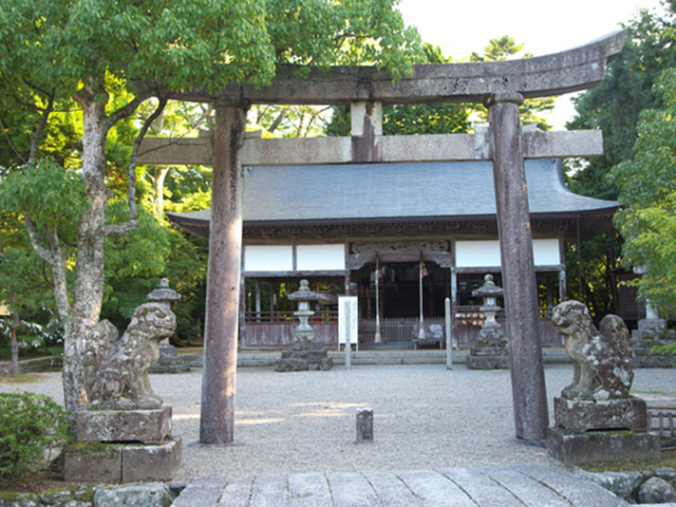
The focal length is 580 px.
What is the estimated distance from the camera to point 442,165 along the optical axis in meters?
22.1

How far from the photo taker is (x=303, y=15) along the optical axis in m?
5.68

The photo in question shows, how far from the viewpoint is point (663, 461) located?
464 cm

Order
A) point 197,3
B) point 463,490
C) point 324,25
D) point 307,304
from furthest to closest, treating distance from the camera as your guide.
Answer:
point 307,304 > point 324,25 > point 197,3 > point 463,490

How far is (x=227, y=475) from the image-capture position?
4.77 m

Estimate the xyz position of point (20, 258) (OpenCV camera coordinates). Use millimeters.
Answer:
(-6243, 103, 11679)

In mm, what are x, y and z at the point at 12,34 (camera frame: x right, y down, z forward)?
(-2701, -1819, 4937)

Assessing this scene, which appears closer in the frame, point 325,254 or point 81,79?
point 81,79

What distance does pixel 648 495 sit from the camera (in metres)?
4.25

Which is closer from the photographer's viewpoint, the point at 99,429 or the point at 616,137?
the point at 99,429

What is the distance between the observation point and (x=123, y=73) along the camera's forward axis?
17.9 ft

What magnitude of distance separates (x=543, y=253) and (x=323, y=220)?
697 cm

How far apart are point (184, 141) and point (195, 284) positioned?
1590 cm

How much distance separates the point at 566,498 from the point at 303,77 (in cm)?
450

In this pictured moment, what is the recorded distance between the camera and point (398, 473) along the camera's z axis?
4.41 meters

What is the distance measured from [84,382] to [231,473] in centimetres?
144

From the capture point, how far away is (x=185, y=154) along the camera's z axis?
629 centimetres

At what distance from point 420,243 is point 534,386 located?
13.4 m

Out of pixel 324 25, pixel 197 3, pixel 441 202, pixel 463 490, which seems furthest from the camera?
pixel 441 202

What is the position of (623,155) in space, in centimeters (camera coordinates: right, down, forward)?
(879, -303, 1776)

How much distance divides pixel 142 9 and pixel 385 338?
14902 mm

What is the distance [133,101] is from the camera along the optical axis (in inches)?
225
